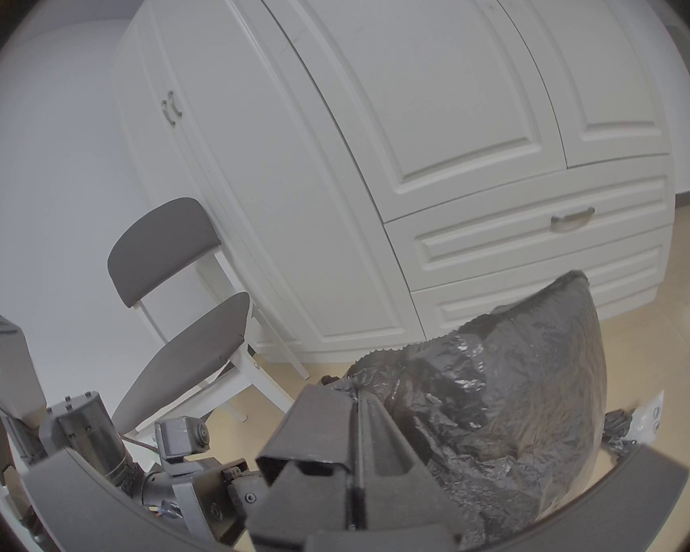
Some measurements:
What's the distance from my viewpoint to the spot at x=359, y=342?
654 millimetres, roughly.
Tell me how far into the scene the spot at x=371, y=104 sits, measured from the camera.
It's roughly 320 millimetres from the lens.
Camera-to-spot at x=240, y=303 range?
487 millimetres.
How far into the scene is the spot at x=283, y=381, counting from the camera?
Looks like 813 millimetres.
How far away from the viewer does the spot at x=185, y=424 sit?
106 millimetres or so.
